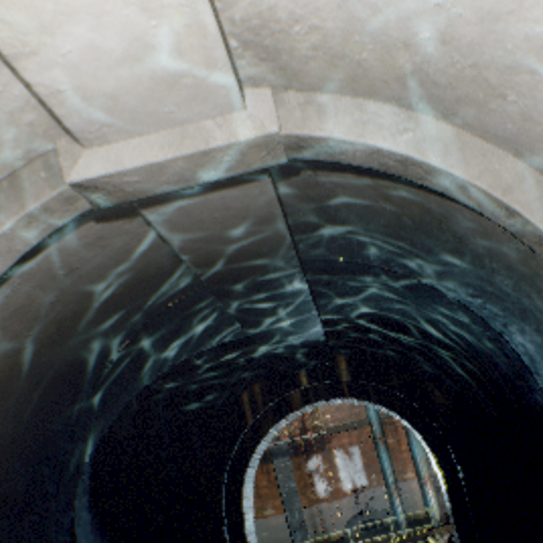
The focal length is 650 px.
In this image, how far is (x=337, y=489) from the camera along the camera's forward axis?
23617 mm

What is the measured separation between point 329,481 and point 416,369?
619 inches

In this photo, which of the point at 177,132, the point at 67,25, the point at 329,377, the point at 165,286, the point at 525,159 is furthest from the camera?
the point at 329,377

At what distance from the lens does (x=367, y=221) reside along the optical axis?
16.2 feet

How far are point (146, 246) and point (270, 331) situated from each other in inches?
112

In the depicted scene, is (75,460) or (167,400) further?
(167,400)

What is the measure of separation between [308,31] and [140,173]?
1.09m

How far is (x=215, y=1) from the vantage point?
3.01 meters

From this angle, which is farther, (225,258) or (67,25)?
(225,258)

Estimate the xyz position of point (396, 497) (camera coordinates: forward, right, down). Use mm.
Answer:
(22672, 4609, 8421)

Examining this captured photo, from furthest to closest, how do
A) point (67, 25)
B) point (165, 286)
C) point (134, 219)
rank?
point (165, 286)
point (134, 219)
point (67, 25)

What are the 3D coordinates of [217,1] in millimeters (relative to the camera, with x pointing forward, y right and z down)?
(3008, -181, -1036)

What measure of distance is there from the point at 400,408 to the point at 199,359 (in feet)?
11.7

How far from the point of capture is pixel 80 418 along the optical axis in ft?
19.2

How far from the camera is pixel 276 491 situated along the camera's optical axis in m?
23.3

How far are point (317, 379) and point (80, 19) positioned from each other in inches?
308

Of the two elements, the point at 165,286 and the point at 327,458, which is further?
the point at 327,458

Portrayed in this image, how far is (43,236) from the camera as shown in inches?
150

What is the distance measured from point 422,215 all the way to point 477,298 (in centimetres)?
117

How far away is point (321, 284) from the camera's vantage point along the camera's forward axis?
6.61m

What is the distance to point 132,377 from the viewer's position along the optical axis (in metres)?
6.48

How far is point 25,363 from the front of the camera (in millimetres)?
4839

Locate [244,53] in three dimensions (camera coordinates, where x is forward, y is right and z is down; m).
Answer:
(3.31, -0.09, -0.93)
